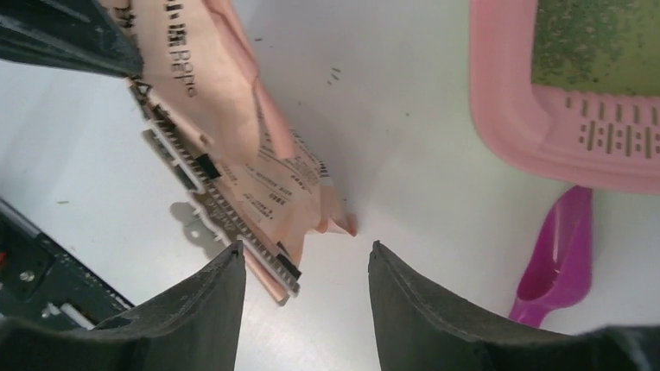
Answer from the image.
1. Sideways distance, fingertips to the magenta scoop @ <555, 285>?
Roughly 21.1 centimeters right for the magenta scoop @ <555, 285>.
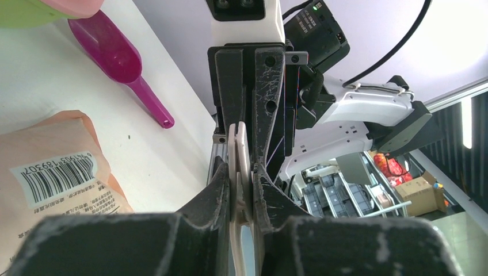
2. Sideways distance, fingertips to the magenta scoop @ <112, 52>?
Roughly 19.4 centimeters left for the magenta scoop @ <112, 52>.
